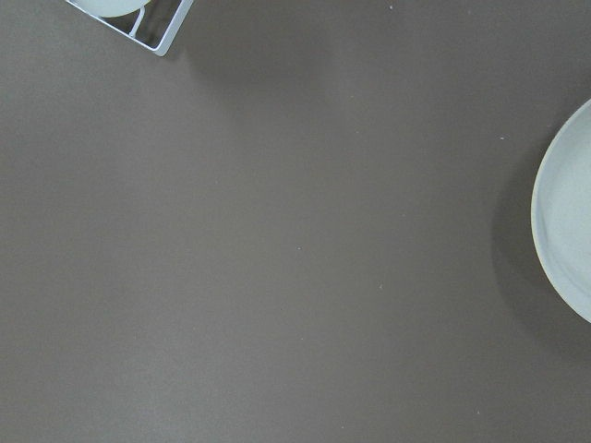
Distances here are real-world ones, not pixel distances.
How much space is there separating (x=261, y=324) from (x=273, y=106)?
0.586 ft

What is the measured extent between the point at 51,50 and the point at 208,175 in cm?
17.0

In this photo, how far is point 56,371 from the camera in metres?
0.376

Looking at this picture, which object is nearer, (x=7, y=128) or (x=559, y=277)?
(x=559, y=277)

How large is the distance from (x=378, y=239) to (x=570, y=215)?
0.147 m

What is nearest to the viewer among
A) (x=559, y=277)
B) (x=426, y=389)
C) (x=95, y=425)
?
(x=559, y=277)

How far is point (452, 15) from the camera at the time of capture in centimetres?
32.9

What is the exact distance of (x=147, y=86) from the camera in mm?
353

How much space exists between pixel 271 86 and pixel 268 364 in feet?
0.748

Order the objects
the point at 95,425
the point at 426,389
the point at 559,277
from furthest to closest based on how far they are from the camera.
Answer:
the point at 95,425 → the point at 426,389 → the point at 559,277

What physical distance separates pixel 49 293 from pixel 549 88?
0.442 m

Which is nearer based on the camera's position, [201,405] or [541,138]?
[541,138]

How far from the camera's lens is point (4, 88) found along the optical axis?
1.195 feet

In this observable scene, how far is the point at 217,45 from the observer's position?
0.346m

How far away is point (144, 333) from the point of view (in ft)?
1.202

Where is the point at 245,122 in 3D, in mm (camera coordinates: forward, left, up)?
(348, 41, 82)

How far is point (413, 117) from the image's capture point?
0.336m

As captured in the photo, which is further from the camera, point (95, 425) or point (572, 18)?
point (95, 425)

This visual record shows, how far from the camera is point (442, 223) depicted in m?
0.339

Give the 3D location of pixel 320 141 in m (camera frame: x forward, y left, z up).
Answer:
(0.344, -0.020, 0.066)

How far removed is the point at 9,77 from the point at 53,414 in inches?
11.66

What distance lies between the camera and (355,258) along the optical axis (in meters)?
0.347

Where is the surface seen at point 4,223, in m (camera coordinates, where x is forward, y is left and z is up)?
(0.372, 0.253, 0.000)
